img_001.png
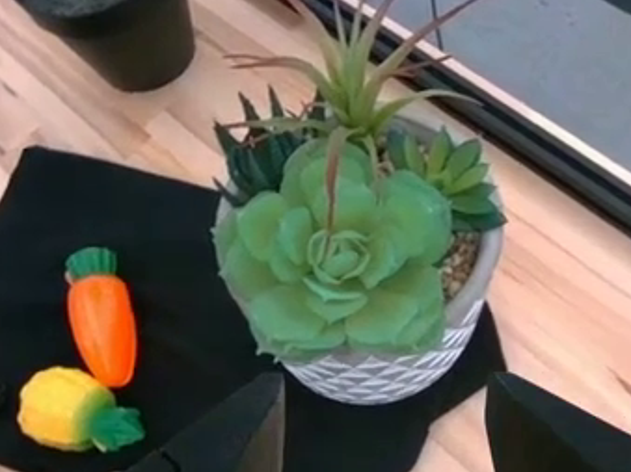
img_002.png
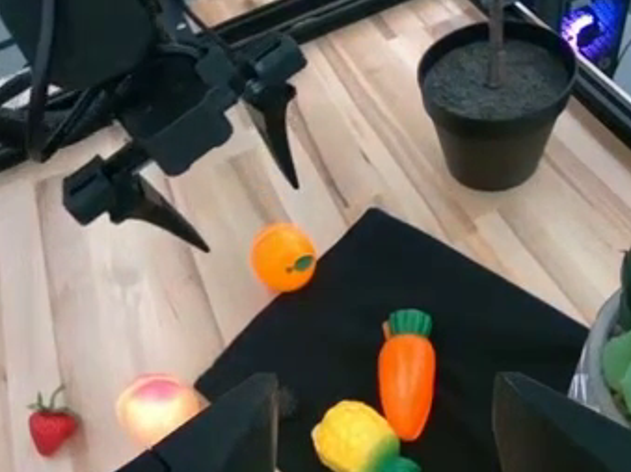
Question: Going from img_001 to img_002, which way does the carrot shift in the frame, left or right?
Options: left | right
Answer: right

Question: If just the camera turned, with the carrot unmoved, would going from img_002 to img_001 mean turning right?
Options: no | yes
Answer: yes

